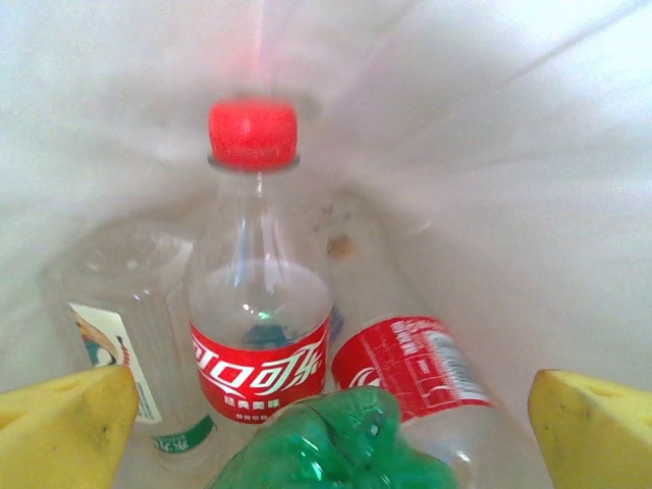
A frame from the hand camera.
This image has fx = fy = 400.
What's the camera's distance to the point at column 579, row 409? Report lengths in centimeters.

7.6cm

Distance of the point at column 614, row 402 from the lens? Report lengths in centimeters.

7.2cm

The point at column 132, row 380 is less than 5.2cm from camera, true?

no

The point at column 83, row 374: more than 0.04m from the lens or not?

yes

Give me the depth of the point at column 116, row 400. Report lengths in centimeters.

8.6cm

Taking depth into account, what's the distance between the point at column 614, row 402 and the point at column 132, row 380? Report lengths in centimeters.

10.1cm

